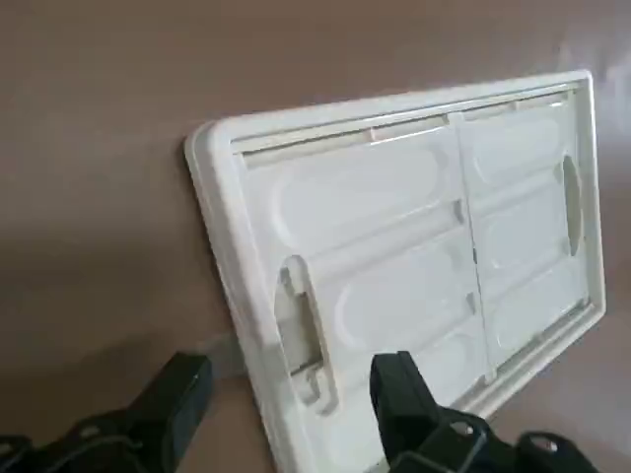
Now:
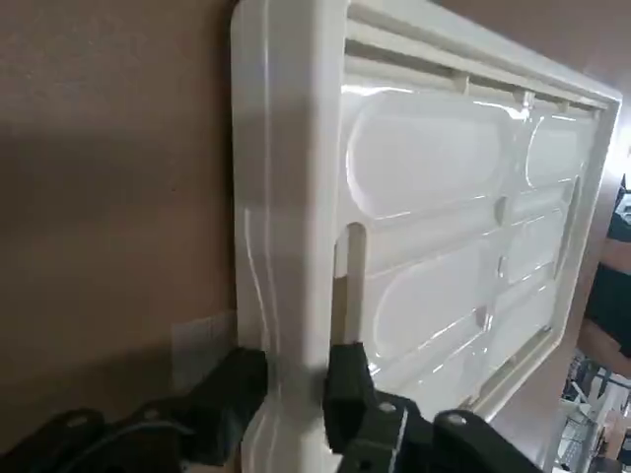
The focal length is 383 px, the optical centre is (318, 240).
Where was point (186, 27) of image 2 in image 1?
[160, 169]
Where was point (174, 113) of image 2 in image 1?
[164, 218]
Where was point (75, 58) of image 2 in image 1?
[105, 208]
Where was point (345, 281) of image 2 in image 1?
[306, 295]
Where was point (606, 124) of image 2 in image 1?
[583, 100]
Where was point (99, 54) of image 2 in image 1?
[116, 201]
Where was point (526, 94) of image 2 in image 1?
[450, 115]
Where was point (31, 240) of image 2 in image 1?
[102, 305]
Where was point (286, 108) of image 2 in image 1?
[214, 204]
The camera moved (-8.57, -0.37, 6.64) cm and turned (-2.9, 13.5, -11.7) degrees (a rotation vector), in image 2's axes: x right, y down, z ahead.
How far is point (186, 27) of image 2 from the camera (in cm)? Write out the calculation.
Match in image 1: (160, 169)
Lens distortion: small
Corrected for the turn = (160, 169) rotated by (2.9, -13.5, 11.7) degrees = (62, 92)
Disparity in x = 62 - 186 = -124 px
Pixels from centre = 62 - 318 = -256 px
Depth = (focal length * move right - pixels from centre * move ahead) / disparity = (383 * (-8.57) - (-256) * 6.64) / (-124) = (-3282.31 - (-1699.84)) / (-124) = -1582.47 / (-124) = 12.8 cm
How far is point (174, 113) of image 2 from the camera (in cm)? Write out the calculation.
Match in image 1: (164, 218)
Lens distortion: small
Corrected for the turn = (164, 218) rotated by (2.9, -13.5, 11.7) degrees = (56, 149)
Disparity in x = 56 - 174 = -118 px
Pixels from centre = 56 - 318 = -262 px
Depth = (focal length * move right - pixels from centre * move ahead) / disparity = (383 * (-8.57) - (-262) * 6.64) / (-118) = (-3282.31 - (-1739.68)) / (-118) = -1542.63 / (-118) = 13.1 cm
